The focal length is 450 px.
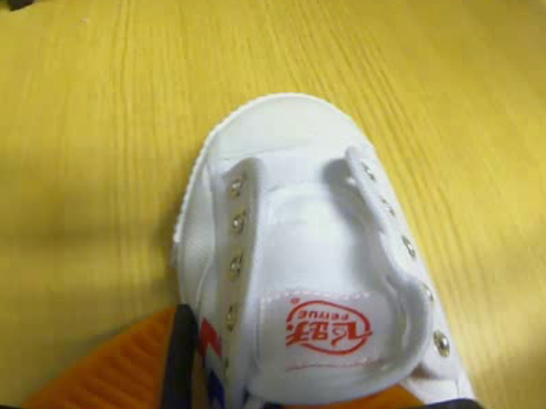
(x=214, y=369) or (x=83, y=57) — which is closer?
(x=214, y=369)

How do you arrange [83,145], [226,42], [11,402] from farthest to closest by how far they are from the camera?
[226,42] → [83,145] → [11,402]

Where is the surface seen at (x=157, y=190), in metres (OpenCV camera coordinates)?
(-0.052, -0.006, 0.196)

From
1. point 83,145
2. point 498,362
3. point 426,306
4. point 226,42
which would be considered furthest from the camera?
point 226,42

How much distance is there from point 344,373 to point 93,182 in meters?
0.146

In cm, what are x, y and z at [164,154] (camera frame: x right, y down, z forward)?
(-5.1, -2.6, 20.3)

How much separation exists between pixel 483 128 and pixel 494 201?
0.159 feet

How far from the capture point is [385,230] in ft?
0.461

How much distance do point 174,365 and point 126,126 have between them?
0.465ft

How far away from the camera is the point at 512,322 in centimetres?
17.7

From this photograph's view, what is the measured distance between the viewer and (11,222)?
0.181 m

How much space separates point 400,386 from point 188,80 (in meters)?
0.193

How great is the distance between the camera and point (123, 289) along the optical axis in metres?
0.175

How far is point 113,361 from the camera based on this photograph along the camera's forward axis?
0.114 m

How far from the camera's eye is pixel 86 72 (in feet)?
0.724

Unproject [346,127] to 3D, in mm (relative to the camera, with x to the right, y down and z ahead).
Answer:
(32, -37, 185)

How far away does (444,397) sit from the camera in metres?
0.116

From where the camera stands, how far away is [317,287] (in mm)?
131

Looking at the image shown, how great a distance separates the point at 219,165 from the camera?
17.3 cm

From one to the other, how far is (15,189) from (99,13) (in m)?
0.144

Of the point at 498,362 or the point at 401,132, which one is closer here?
the point at 498,362

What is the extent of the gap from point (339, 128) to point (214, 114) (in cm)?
6.8

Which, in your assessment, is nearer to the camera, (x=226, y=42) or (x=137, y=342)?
(x=137, y=342)
